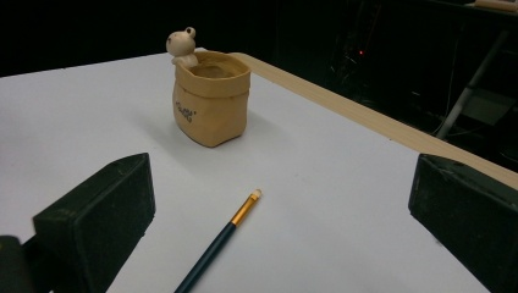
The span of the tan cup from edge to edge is 7.5 cm.
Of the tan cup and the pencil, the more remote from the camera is the tan cup.
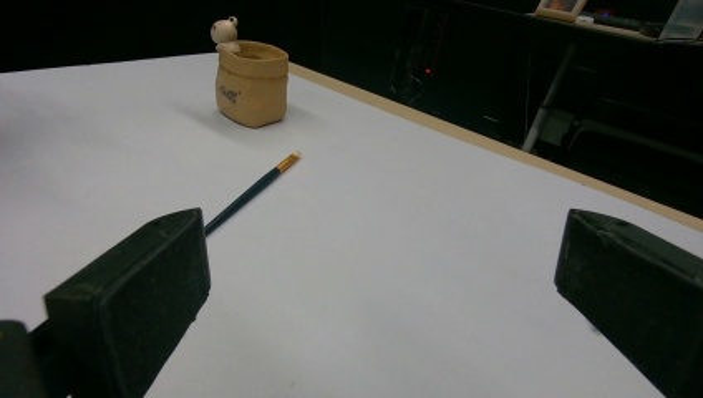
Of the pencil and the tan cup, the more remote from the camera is the tan cup.
